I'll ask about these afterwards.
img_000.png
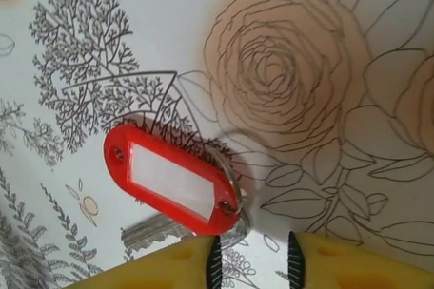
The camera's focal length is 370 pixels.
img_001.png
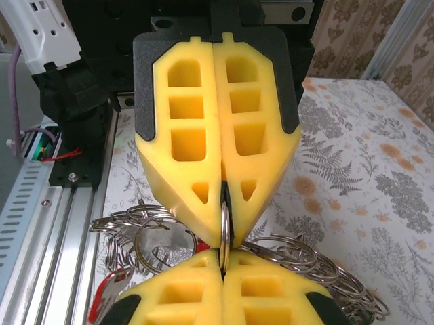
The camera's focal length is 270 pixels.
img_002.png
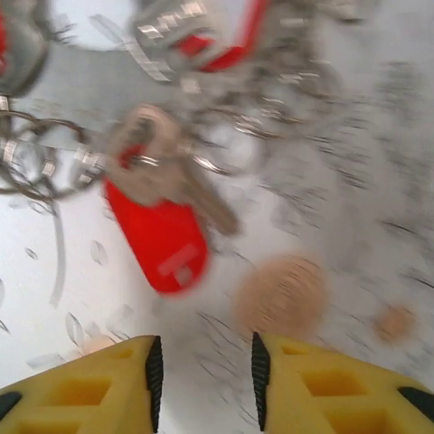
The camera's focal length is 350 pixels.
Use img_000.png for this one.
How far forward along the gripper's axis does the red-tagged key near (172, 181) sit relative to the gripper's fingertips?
The red-tagged key near (172, 181): 0.7 inches.

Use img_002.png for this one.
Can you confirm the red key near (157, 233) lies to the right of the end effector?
Nope.

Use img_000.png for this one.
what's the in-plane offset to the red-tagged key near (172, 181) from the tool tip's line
That's 0.9 inches to the left and 0.3 inches up.

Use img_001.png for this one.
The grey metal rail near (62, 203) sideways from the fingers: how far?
Just about 8.8 inches to the left.

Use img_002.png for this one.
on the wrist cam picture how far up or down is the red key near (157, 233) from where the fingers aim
Target offset 0.8 inches up.

